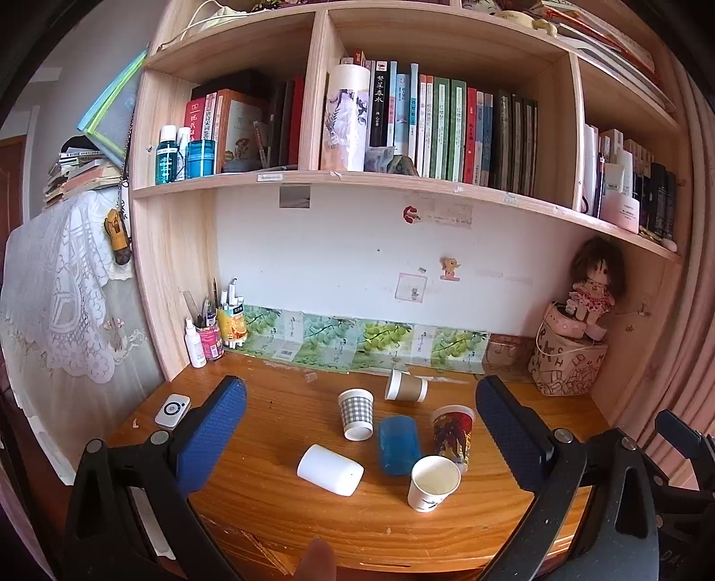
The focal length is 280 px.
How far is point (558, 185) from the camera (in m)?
0.322
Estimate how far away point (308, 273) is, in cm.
70.9
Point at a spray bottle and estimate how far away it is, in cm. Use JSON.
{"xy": [195, 342], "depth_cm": 60.5}
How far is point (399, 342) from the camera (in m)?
0.741
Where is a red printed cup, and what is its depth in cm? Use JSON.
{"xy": [452, 431], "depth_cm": 42.6}
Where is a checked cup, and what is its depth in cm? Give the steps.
Position in the image: (355, 414)
Edges: (340, 414), (373, 414)
Size in pixels = 373 − 340 = 33 px
Actual size ≈ 6.1 cm
Distance from the camera = focal length × actual size ÷ size in pixels = 280 × 6.1 ÷ 33 = 51.8 cm
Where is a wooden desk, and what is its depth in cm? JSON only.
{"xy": [277, 505], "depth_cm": 32.5}
